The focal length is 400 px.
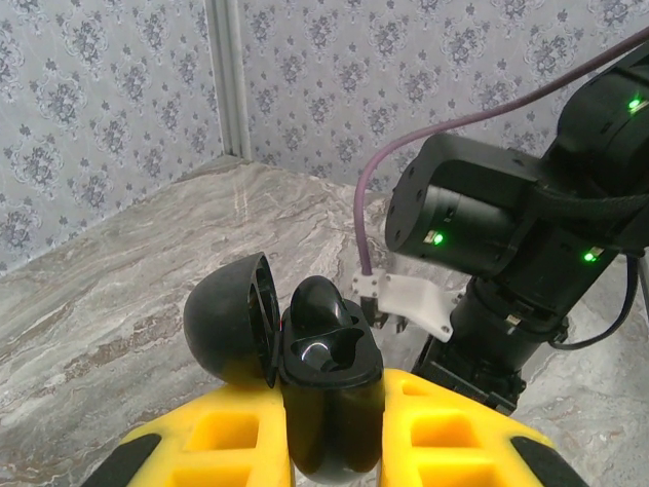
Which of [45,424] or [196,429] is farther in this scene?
[45,424]

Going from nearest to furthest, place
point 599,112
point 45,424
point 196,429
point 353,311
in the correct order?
point 196,429 < point 353,311 < point 599,112 < point 45,424

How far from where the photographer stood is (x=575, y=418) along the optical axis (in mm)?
349

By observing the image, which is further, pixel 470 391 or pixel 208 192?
pixel 208 192

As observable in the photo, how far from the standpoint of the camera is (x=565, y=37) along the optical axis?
518 millimetres

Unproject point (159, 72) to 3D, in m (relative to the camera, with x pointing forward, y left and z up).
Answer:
(0.646, 0.265, 0.275)

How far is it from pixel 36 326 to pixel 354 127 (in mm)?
551

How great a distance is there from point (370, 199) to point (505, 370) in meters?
0.432

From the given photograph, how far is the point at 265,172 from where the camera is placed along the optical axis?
2.418 ft

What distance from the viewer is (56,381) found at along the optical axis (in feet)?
1.217

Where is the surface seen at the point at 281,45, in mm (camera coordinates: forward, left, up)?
(704, 75, 347)

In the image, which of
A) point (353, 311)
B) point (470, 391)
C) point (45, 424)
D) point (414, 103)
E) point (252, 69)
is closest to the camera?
point (353, 311)

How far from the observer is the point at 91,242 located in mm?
551

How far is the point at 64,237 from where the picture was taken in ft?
1.885

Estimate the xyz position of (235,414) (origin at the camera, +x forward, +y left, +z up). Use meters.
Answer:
(0.070, 0.015, -0.030)

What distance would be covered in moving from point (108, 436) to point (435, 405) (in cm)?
35.2

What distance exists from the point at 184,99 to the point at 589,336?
0.698 metres

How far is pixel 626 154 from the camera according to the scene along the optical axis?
17.6 cm

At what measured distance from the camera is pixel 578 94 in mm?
218

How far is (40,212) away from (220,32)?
427 mm

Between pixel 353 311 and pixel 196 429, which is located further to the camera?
pixel 353 311

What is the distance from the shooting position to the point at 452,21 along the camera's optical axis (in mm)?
568

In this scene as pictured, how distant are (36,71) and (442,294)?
0.536 m
